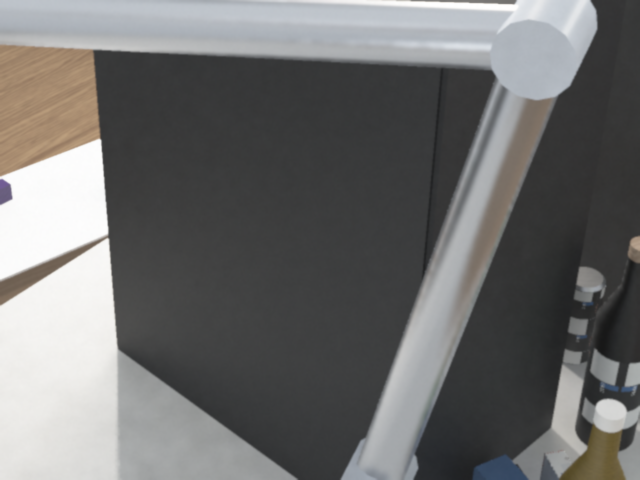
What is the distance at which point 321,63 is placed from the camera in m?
1.316

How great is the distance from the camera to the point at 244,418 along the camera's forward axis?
5.580 ft

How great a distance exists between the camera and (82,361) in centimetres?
183.8

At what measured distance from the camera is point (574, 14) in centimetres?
107.0

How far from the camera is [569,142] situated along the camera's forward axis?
144.4 centimetres

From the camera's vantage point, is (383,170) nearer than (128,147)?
Yes

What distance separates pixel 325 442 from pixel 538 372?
0.276 m

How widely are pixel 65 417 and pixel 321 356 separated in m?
0.411

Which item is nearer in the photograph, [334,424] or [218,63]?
[218,63]

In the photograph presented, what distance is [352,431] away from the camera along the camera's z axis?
1545 mm

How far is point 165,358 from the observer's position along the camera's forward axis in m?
1.778

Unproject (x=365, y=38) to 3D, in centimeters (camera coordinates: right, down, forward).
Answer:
(3.8, -16.7, 112.4)

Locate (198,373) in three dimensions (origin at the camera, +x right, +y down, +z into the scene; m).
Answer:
(-0.155, 0.170, 1.734)

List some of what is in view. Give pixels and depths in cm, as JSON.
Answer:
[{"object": "can", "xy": [584, 315], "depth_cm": 180.3}]

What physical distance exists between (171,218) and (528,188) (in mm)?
446

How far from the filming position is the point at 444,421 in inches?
59.55

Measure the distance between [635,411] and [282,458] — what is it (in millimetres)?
444

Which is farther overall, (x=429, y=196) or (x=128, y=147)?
(x=128, y=147)
